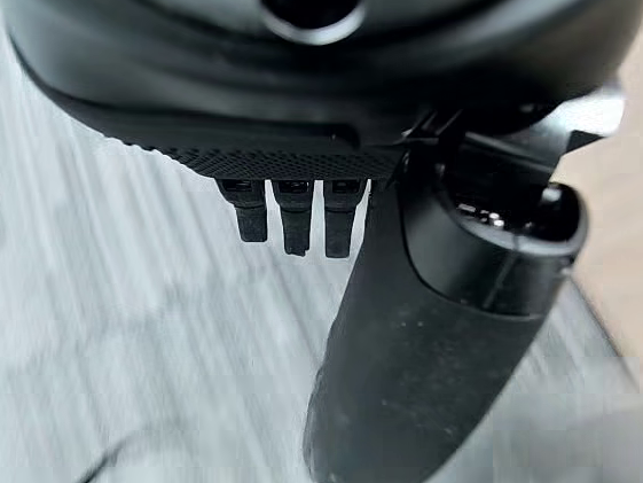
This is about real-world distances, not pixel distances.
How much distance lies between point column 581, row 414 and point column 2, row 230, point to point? 108.1 cm.
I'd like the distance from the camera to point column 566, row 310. 62.4 cm.
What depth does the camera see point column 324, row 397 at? 8.5 cm.
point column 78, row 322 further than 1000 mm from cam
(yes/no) No.
